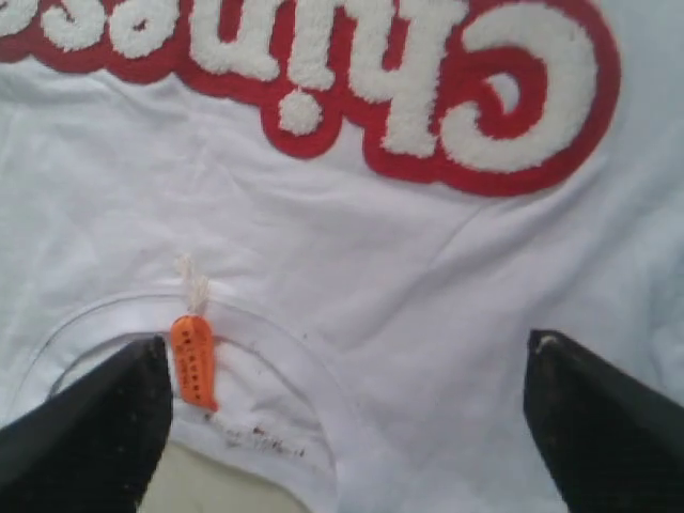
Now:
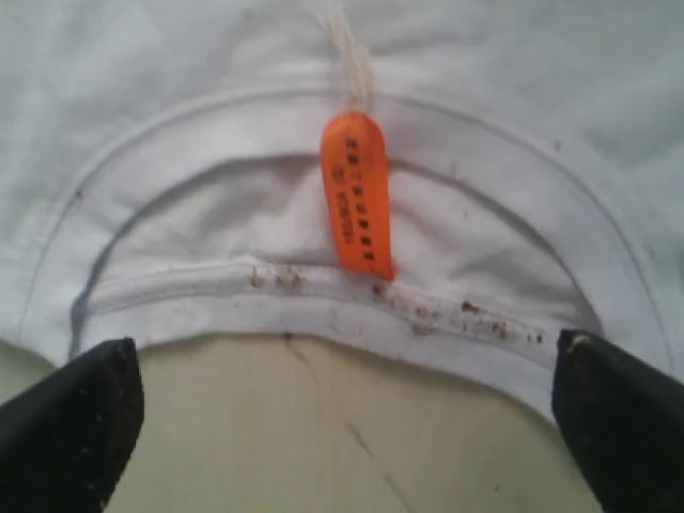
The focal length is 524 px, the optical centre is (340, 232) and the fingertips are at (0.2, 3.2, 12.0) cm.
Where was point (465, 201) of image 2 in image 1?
[259, 364]
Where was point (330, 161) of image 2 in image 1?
[174, 343]
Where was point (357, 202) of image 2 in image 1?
[191, 364]
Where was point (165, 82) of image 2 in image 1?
[99, 284]
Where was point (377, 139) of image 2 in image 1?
[204, 329]
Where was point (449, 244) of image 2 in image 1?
[250, 389]
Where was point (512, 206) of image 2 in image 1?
[282, 370]
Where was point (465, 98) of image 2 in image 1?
[256, 306]
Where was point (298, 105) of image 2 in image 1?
[169, 302]
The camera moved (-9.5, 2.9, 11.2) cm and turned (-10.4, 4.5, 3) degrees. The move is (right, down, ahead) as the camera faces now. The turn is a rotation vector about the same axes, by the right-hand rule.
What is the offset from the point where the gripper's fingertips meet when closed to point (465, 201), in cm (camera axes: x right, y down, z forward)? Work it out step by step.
In image 1: (259, 364)
Lens distortion: small
Without the rotation = (259, 364) rotated by (10.4, -4.5, -3) degrees = (224, 272)
Disparity in x = 224 − 465 = -241 px
Pixels from centre = 224 − 340 = -116 px
Depth = (focal length × move right − pixels from centre × move ahead) ÷ disparity = (524 × (-9.5) − (-116) × 11.2) ÷ (-241) = (-4978 − (-1299.2)) ÷ (-241) = -3678.8 ÷ (-241) = 15.3 cm
Right of the camera = (x − centre x) × depth ÷ focal length = (465 − 340) × 15.3 ÷ 524 = 3.6 cm
Down from the camera = (y − centre y) × depth ÷ focal length = (201 − 232) × 15.3 ÷ 524 = -0.9 cm
Offset = (right, down, depth) − fingertips = (3.6, -0.9, 15.3) − (0.2, 3.2, 12.0) = (3.4, -4.1, 3.3) cm
Would closing now pinch that exact spot? no
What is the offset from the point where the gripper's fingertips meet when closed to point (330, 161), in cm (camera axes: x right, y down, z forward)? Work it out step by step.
In image 1: (174, 343)
Lens distortion: small
Without the rotation = (174, 343) rotated by (10.4, -4.5, -3) degrees = (136, 258)
Disparity in x = 136 − 330 = -194 px
Pixels from centre = 136 − 340 = -204 px
Depth = (focal length × move right − pixels from centre × move ahead) ÷ disparity = (524 × (-9.5) − (-204) × 11.2) ÷ (-194) = (-4978 − (-2284.8)) ÷ (-194) = -2693.2 ÷ (-194) = 13.9 cm
Right of the camera = (x − centre x) × depth ÷ focal length = (330 − 340) × 13.9 ÷ 524 = -0.3 cm
Down from the camera = (y − centre y) × depth ÷ focal length = (161 − 232) × 13.9 ÷ 524 = -1.9 cm
Offset = (right, down, depth) − fingertips = (-0.3, -1.9, 13.9) − (0.2, 3.2, 12.0) = (-0.5, -5.1, 1.9) cm
Would closing now pinch that exact spot? no
